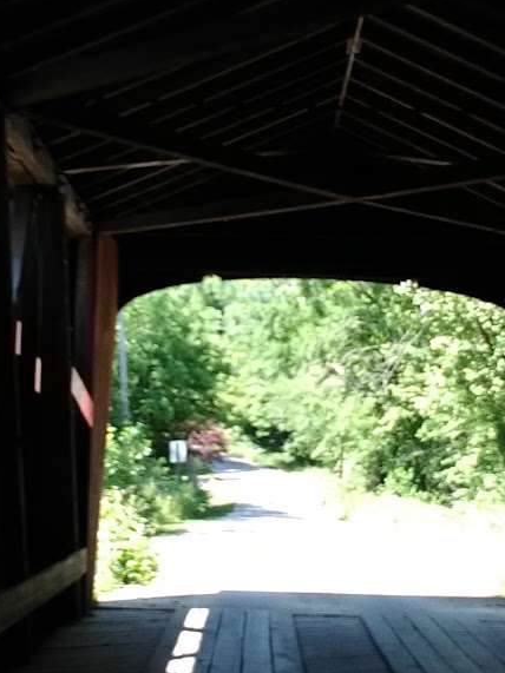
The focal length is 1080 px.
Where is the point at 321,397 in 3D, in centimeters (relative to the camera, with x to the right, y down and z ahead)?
(183, 163, 2876)

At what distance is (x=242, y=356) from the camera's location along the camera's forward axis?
35153mm

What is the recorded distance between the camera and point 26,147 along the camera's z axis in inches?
230

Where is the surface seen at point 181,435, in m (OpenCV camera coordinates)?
(-1.96, 2.71, 29.50)

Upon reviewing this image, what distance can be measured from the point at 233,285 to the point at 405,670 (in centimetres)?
3051

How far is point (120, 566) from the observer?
11.2 m

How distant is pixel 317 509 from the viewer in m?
26.7

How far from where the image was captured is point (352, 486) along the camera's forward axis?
2640 centimetres

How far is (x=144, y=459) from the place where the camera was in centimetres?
2256

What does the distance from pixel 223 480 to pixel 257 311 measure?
6.07 m

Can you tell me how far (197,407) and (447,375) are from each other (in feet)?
34.2

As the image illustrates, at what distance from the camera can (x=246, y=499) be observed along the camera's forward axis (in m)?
28.6

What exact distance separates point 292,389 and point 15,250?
81.7ft

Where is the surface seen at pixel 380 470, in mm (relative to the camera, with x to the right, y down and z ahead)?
(3118, 3280, 26425)

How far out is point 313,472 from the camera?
3721 cm

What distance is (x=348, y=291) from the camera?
25.3 meters
